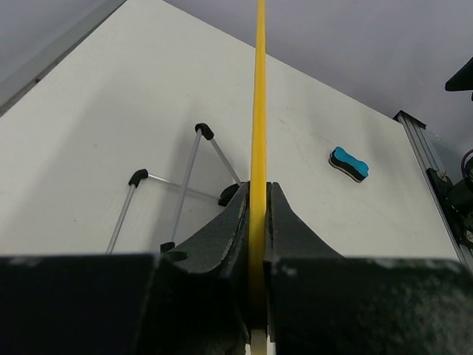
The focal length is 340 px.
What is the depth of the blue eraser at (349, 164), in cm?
59.3
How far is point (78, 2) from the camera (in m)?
0.52
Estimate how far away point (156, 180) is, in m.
0.40
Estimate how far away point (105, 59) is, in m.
0.49
